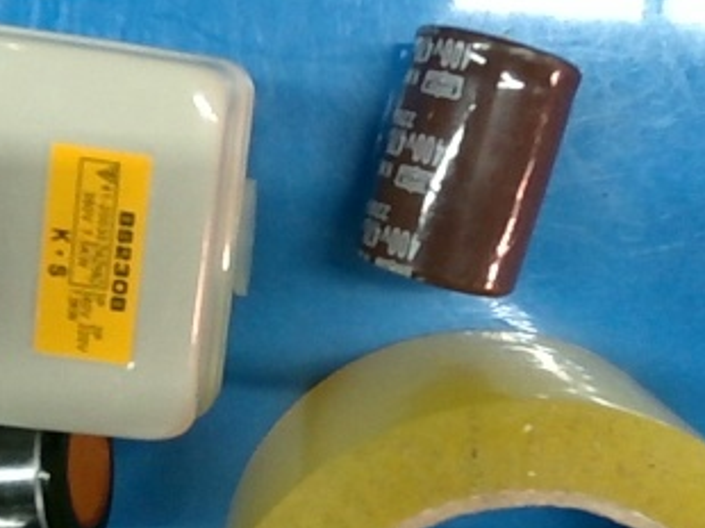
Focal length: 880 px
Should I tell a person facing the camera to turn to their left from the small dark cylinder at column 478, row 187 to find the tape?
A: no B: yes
A
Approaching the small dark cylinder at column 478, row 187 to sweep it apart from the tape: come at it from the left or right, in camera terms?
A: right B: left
B
